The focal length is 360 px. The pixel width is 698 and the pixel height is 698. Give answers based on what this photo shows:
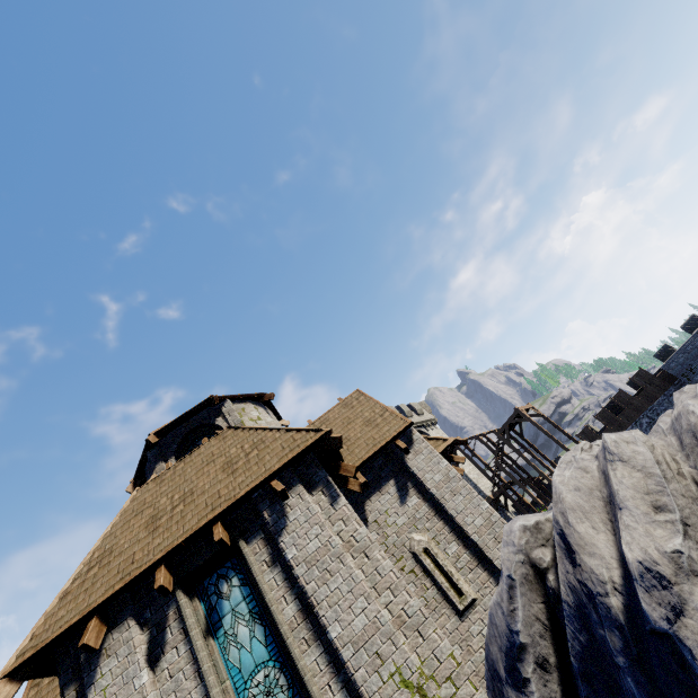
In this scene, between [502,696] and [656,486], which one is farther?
[502,696]

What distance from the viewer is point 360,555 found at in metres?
7.00

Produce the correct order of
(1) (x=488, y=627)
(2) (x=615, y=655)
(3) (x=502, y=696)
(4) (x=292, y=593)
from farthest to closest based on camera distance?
(4) (x=292, y=593)
(1) (x=488, y=627)
(3) (x=502, y=696)
(2) (x=615, y=655)

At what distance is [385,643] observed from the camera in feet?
19.7

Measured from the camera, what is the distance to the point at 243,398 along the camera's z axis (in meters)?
14.8

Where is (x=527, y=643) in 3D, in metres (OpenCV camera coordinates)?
(2.66, 4.44, 5.36)

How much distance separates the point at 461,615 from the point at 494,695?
3030 millimetres

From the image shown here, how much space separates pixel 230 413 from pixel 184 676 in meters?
8.31

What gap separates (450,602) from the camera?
8710mm

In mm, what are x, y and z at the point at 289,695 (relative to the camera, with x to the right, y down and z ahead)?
(-1011, 5885, 6084)

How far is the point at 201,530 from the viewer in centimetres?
729

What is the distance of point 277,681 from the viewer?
6211 millimetres

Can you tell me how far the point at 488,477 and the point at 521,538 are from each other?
3255cm

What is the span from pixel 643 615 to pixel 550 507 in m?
31.0

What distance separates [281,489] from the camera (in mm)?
7324

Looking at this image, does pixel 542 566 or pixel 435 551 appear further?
pixel 435 551

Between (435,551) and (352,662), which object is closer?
(352,662)

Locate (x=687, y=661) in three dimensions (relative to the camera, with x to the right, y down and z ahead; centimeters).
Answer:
(357, 332, 377)

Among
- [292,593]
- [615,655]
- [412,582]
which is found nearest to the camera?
[615,655]

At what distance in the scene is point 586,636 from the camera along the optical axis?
16.1 feet

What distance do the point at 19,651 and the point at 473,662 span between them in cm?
905

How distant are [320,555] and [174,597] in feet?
9.89

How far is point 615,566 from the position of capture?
4.83 m
